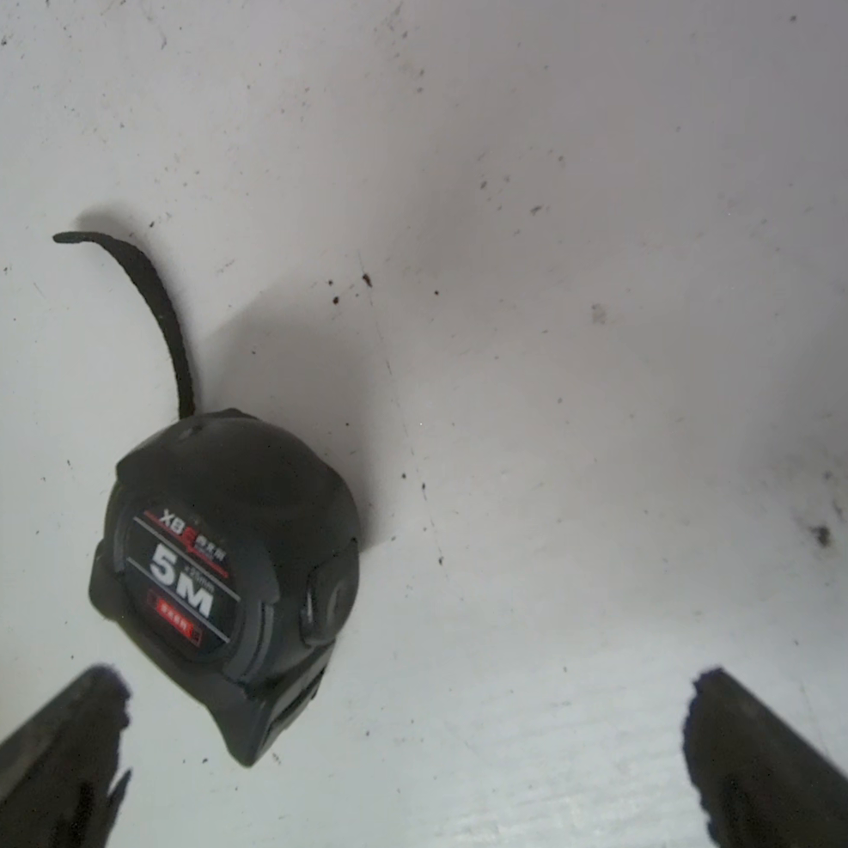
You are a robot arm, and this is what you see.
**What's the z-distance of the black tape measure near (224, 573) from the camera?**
5.5 inches.

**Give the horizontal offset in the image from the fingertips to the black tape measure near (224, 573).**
About 1.6 inches left, I think.

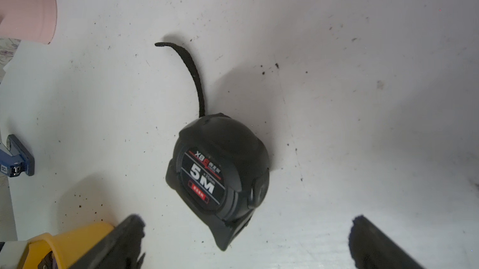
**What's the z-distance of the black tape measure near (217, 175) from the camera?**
5.2 inches.

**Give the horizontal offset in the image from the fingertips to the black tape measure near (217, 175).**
About 0.6 inches left, I think.

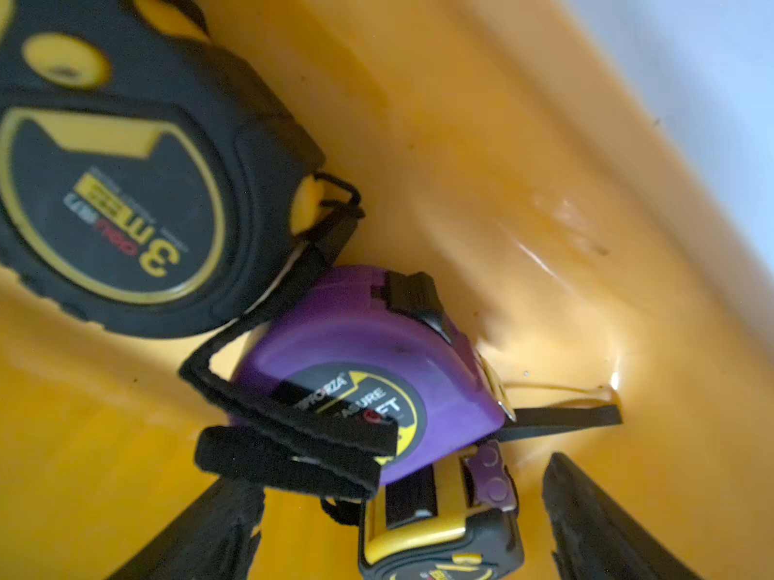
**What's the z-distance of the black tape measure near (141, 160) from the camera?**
2.3 inches.

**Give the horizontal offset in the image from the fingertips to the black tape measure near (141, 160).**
About 1.9 inches left, I think.

